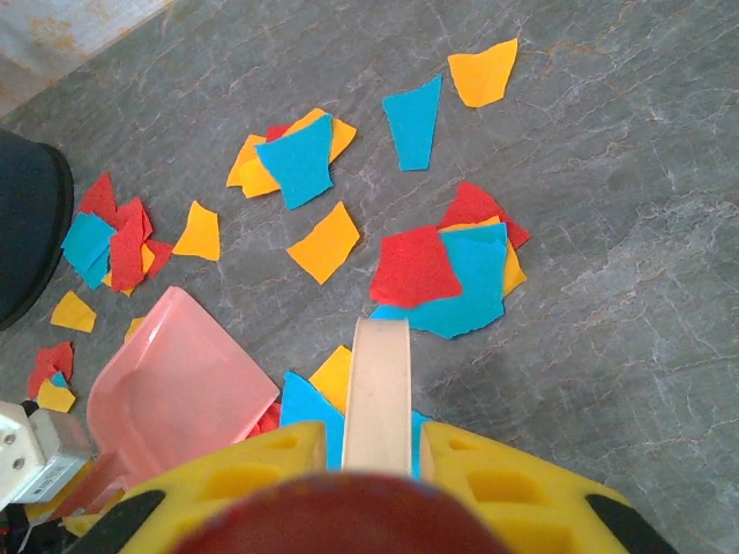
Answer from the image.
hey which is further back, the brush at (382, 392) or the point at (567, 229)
The point at (567, 229) is deeper.
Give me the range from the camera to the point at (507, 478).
I'd say 7.4 centimeters.
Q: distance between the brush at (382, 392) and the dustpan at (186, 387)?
Around 26.6 centimeters, point to point.
